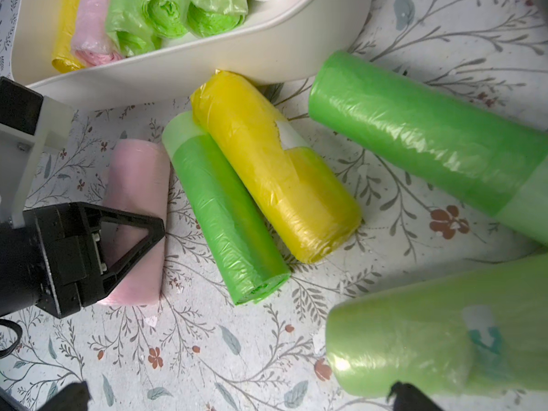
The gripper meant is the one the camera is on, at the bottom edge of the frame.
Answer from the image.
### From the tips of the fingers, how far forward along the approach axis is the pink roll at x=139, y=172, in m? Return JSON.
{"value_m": 0.194}

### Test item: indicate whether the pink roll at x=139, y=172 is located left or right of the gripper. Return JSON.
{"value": "left"}

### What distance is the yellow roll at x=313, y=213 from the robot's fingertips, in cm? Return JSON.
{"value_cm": 10.8}

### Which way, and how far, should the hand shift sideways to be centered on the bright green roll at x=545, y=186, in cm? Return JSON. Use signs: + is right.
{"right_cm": 13.1}

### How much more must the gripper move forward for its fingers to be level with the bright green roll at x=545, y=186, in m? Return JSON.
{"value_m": 0.066}

